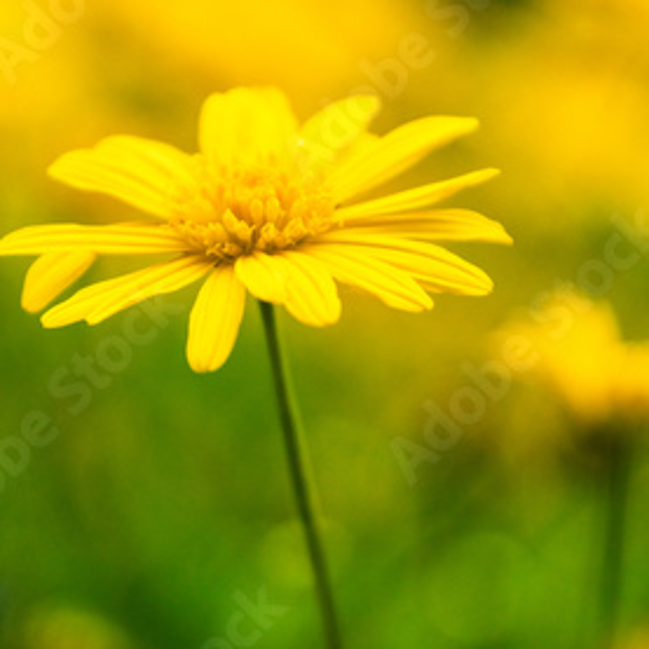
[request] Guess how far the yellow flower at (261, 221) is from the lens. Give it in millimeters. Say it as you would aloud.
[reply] Two hundred thirty-two millimetres.
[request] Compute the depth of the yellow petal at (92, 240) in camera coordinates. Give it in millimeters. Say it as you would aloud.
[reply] Two hundred twenty-five millimetres.
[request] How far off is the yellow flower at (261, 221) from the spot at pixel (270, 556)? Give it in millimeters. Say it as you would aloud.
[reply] Seventy-seven millimetres.
